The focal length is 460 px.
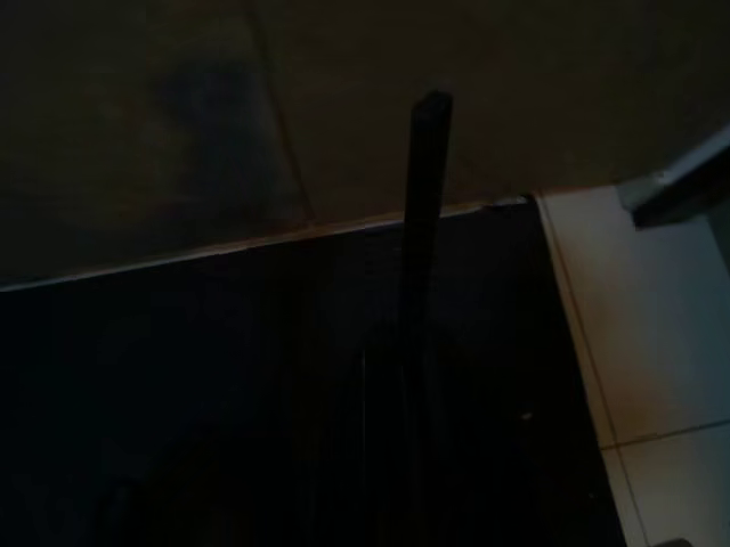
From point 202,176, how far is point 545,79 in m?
0.36

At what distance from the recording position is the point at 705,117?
0.58 meters

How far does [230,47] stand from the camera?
0.32 meters

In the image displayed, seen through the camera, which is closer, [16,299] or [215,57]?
[215,57]

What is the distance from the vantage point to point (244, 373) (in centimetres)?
68.6

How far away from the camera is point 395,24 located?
32.4 cm

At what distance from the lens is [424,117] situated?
0.07 metres

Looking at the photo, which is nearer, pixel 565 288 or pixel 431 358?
pixel 431 358

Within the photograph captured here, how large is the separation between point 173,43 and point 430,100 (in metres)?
0.30

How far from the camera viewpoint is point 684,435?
2.186 ft

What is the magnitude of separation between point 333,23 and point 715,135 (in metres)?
0.60

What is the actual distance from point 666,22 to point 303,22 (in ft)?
1.00

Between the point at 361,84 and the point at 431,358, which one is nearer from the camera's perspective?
the point at 431,358

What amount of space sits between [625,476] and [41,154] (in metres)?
0.80

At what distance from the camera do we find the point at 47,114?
345 mm

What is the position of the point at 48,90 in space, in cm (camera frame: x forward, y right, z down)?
(32.2, -22.0, -12.4)

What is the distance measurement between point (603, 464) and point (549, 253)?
317 millimetres

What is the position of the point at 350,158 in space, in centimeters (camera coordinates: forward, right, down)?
(52.2, -1.4, -12.2)

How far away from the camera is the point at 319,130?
0.45m

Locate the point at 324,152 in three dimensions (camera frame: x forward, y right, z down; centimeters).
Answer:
(49.3, -4.1, -12.3)

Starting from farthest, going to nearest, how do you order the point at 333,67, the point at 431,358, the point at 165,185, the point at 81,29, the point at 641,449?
the point at 641,449 > the point at 165,185 > the point at 333,67 > the point at 81,29 > the point at 431,358

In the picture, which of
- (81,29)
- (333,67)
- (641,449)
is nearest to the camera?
(81,29)

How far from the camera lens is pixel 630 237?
0.75 metres
